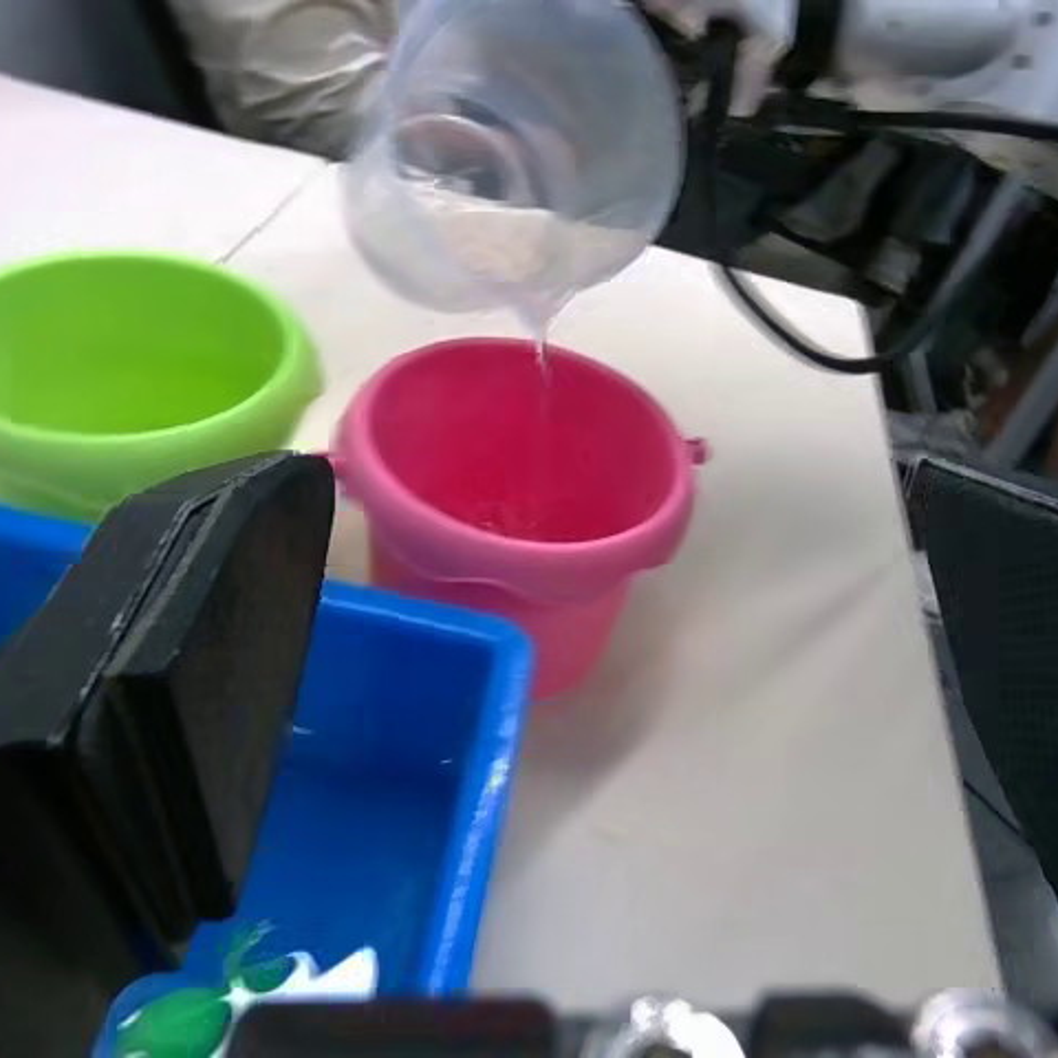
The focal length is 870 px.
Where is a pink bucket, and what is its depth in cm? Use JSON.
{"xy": [519, 486], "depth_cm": 33.6}
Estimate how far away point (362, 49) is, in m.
0.84
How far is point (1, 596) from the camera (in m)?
0.25
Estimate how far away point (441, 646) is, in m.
0.23
